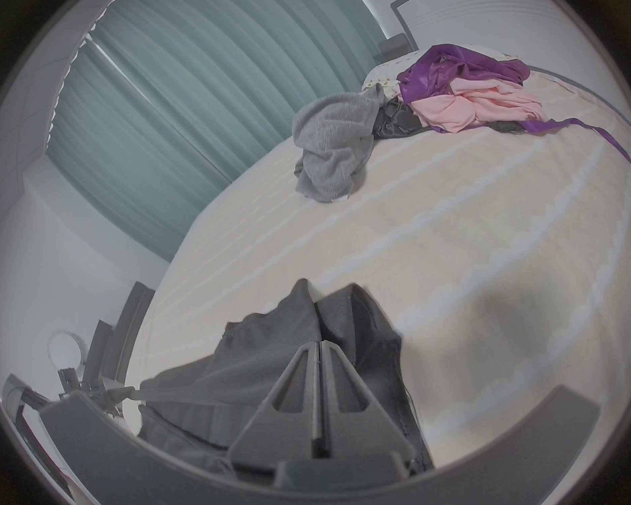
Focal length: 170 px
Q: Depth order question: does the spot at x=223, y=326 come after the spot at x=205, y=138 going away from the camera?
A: no
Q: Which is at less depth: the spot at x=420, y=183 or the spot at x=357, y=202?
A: spot at x=420, y=183
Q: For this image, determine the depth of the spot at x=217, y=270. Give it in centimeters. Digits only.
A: 37.0
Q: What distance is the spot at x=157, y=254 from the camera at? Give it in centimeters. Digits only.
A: 193.7
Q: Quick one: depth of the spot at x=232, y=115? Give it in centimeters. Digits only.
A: 103.8
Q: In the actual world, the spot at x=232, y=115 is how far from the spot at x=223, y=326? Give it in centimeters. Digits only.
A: 148.5
